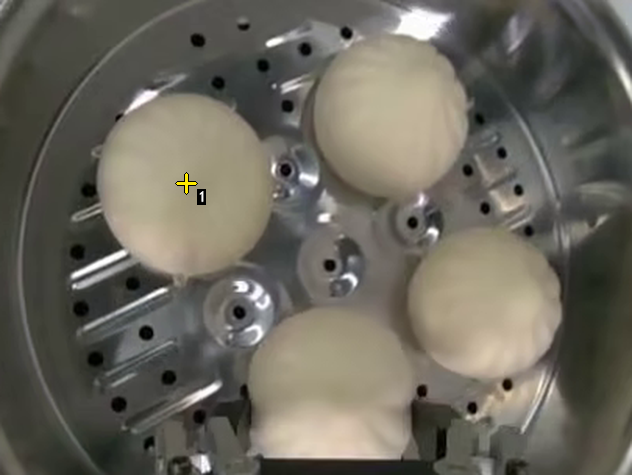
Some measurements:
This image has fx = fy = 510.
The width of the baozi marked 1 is 72 mm.
